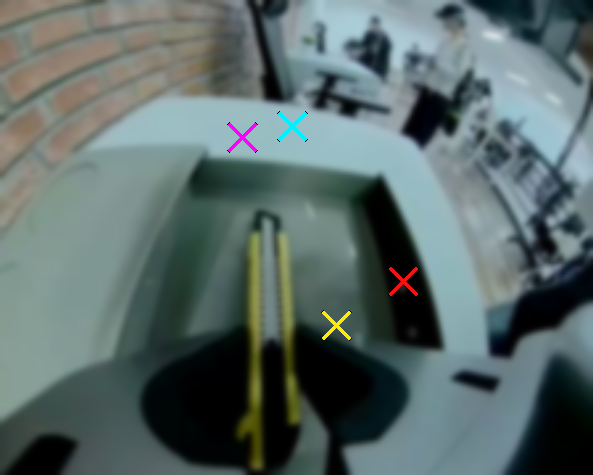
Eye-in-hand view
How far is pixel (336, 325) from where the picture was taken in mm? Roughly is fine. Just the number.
115
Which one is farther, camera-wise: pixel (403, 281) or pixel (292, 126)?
pixel (292, 126)
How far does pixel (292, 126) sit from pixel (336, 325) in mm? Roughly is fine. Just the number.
274
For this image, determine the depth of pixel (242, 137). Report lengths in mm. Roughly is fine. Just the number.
223
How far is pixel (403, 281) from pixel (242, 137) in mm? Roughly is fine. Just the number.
243
